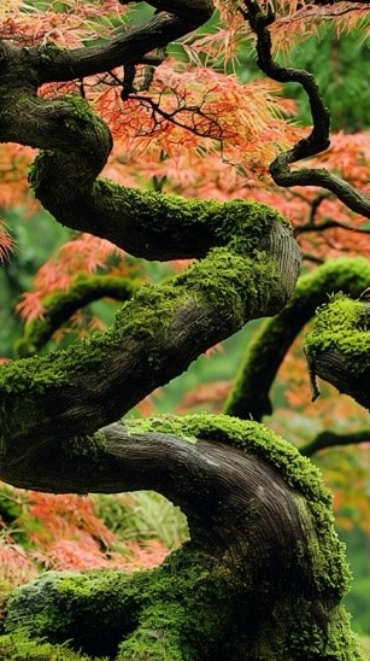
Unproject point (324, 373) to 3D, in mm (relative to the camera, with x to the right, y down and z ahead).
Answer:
(328, 102, 2631)

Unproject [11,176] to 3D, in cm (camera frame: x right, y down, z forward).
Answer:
(-71, -62, 471)

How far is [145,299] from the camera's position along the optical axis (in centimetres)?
261

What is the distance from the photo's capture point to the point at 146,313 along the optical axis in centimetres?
257

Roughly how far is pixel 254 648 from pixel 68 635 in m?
0.48

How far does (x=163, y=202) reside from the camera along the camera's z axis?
9.38ft

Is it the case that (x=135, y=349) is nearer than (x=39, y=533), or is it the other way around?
(x=135, y=349)

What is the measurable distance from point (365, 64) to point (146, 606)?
356 cm

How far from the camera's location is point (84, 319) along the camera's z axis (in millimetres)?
5415

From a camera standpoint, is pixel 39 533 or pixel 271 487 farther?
pixel 39 533

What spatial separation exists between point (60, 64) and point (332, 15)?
0.66 m

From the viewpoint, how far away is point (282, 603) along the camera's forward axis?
2812 millimetres

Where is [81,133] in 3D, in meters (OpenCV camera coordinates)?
(-0.23, -0.43, 2.53)

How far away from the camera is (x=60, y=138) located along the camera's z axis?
253 centimetres

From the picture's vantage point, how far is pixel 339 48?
5337mm

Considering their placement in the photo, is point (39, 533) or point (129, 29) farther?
point (39, 533)

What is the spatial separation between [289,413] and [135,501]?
453 centimetres

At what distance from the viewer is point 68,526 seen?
452 cm

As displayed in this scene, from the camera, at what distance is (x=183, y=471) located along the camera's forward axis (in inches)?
110

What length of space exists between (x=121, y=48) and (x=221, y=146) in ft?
1.73

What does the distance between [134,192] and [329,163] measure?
5.10 ft
